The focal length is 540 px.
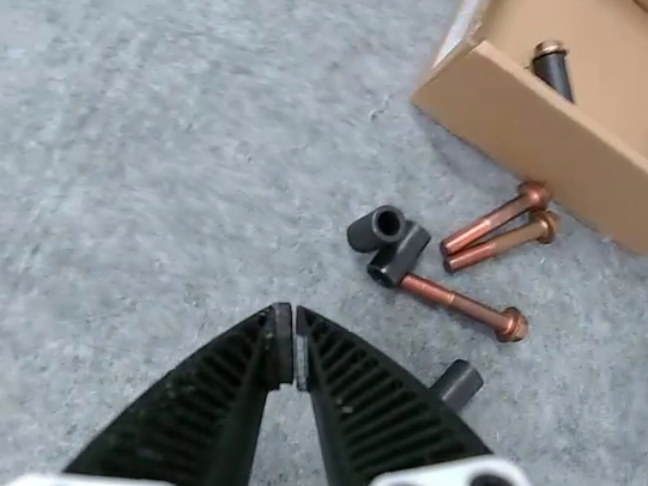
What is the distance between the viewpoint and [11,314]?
0.721 feet

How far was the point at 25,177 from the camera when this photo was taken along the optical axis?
230 millimetres

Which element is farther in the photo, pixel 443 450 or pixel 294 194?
pixel 294 194

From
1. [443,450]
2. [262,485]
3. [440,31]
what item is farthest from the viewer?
[440,31]

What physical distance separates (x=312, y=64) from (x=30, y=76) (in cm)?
13.1

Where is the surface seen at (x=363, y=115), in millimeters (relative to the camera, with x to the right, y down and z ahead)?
(20, -66, 280)

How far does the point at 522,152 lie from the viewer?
0.287 metres

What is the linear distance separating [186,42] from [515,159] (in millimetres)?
181

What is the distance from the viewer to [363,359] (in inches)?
4.34

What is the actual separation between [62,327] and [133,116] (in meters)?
0.097

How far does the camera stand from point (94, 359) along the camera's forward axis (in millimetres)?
226

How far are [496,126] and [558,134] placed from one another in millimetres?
29

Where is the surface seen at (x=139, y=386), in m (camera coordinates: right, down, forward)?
(-0.078, 0.060, 0.230)

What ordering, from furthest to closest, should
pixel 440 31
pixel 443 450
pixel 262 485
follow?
1. pixel 440 31
2. pixel 262 485
3. pixel 443 450

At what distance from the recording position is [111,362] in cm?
22.8

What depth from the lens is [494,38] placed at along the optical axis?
1.031 feet

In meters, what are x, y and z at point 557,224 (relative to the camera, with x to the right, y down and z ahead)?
(0.131, -0.011, 0.309)

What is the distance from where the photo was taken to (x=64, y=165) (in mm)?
235

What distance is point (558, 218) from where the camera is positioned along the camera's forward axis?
0.312 meters

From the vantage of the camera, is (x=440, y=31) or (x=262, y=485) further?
(x=440, y=31)

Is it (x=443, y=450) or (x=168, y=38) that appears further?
(x=168, y=38)

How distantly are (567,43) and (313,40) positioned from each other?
0.161m

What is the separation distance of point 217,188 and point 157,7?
9.4 centimetres
